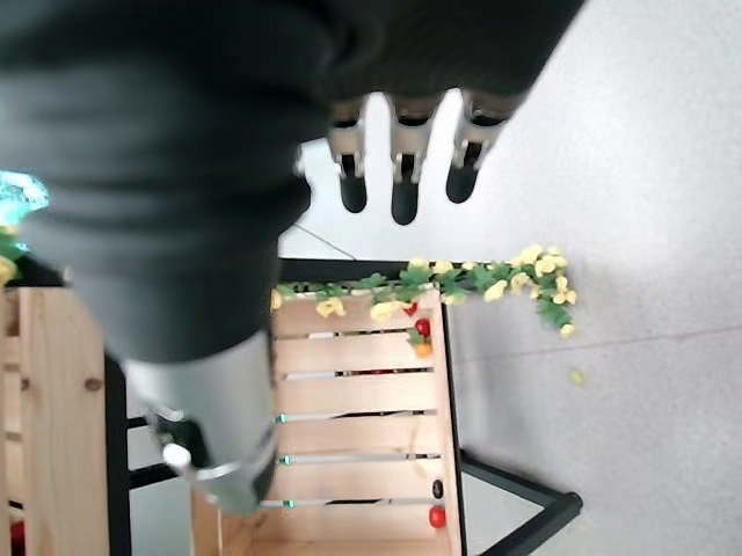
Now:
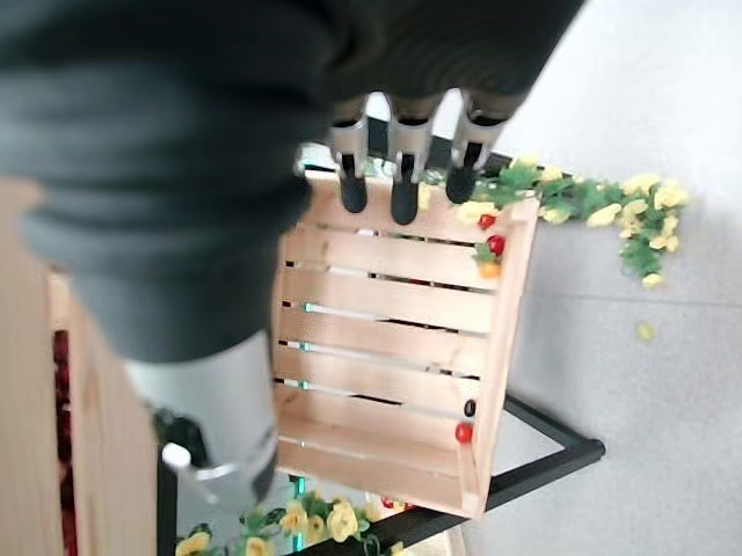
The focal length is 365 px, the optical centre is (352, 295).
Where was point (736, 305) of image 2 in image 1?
[638, 339]
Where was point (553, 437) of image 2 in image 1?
[531, 499]
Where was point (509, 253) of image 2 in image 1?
[433, 333]
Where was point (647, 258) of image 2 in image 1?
[557, 312]
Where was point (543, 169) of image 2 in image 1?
[434, 265]
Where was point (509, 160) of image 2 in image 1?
[407, 263]
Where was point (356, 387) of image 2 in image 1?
[327, 493]
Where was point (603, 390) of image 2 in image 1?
[563, 440]
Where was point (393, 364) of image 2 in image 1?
[358, 459]
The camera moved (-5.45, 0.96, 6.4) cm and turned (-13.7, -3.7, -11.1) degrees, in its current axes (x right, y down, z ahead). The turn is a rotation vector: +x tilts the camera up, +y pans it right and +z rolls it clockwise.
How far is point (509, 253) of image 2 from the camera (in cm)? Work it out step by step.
Match in image 1: (433, 333)
Lens distortion: small
With the camera's turn undone = (433, 333) rotated by (13.7, 3.7, 11.1) degrees = (457, 263)
Parallax in x = 457 - 509 = -52 px
Pixels from centre = 457 - 352 = 105 px
Depth = (focal length * move right - pixels from centre * move ahead) / parallax = (365 * (-5.45) - 105 * 6.4) / (-52) = (-1989.25 - 672) / (-52) = -2661.25 / (-52) = 51.2 cm
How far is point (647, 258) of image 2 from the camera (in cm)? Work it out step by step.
Match in image 1: (557, 312)
Lens distortion: small
With the camera's turn undone = (557, 312) rotated by (13.7, 3.7, 11.1) degrees = (591, 267)
Parallax in x = 591 - 647 = -56 px
Pixels from centre = 591 - 352 = 239 px
Depth = (focal length * move right - pixels from centre * move ahead) / parallax = (365 * (-5.45) - 239 * 6.4) / (-56) = (-1989.25 - 1529.6) / (-56) = -3518.85 / (-56) = 62.8 cm
